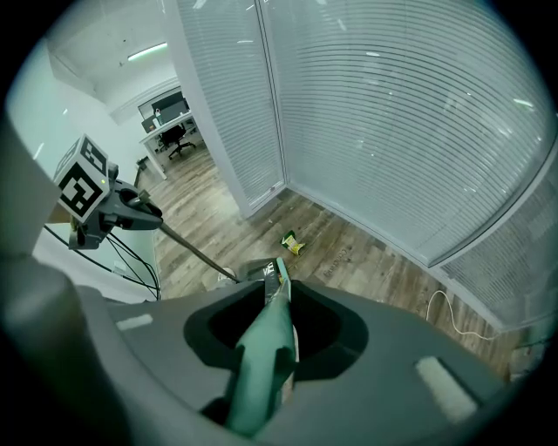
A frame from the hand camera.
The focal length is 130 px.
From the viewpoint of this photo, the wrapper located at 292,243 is 80.2 cm away.
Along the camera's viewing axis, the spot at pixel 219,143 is 55.8 cm out.
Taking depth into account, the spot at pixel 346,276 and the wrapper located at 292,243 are 37.0 cm apart.
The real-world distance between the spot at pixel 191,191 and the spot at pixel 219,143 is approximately 108.9 cm.
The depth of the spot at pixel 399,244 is 65.5 cm.
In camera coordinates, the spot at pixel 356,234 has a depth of 79.7 cm.
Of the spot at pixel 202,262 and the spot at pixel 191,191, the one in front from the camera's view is the spot at pixel 202,262.
